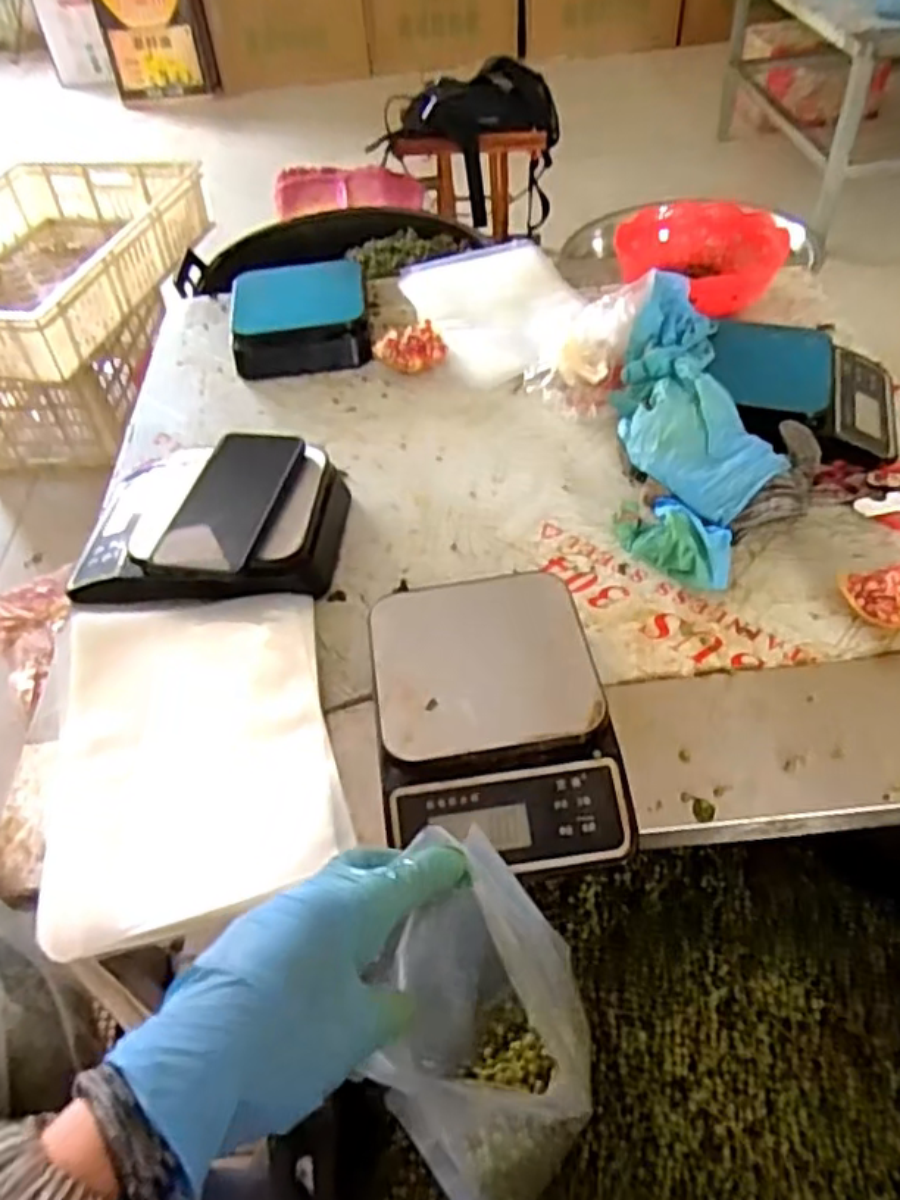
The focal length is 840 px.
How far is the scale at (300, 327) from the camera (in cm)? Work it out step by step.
Edge pixels: (229, 329), (367, 311)
Actual span ≈ 16.1 cm
Span in pixels = √((367 − 229)² + (329 − 311)²) = 139 px
Depth = focal length × actual span / span in pixels = 840 × 16.1 / 139 = 97.3 cm
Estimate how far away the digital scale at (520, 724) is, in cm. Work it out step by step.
Edge pixels: (524, 572), (522, 875)
Actual span ≈ 20.2 cm
Span in pixels = √((524 − 522)² + (875 − 572)²) = 303 px
Depth = focal length × actual span / span in pixels = 840 × 20.2 / 303 = 56.0 cm
